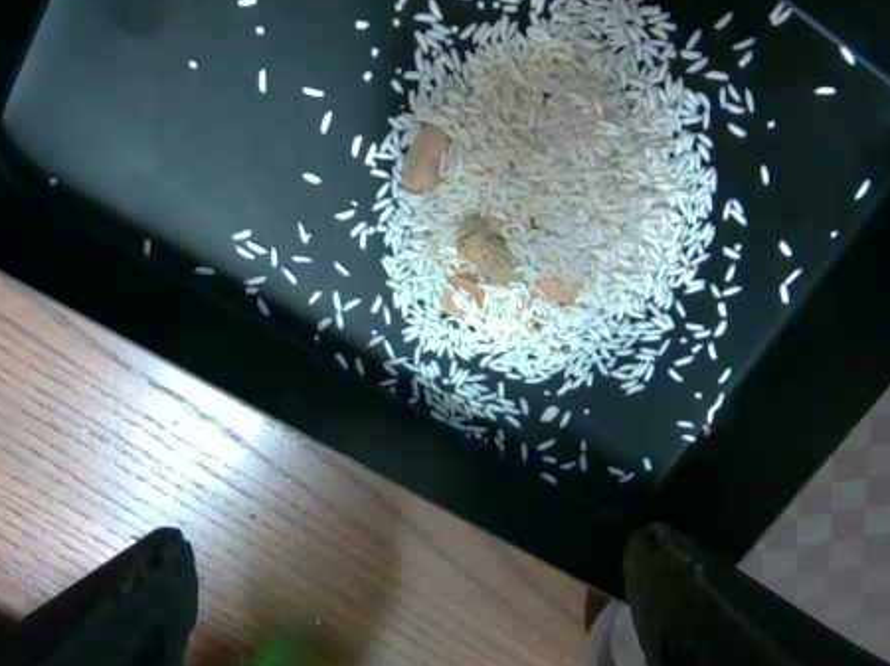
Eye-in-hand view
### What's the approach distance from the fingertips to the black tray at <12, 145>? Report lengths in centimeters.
12.8

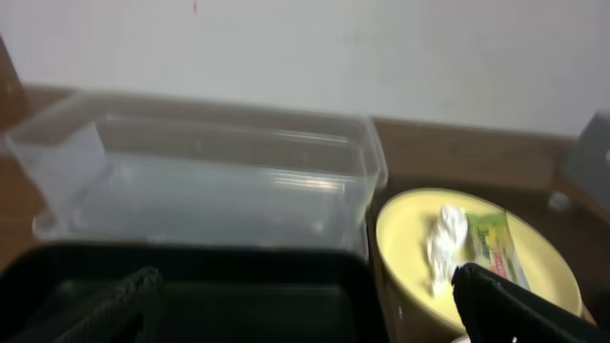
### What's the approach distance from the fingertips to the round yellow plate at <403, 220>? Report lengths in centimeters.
21.5

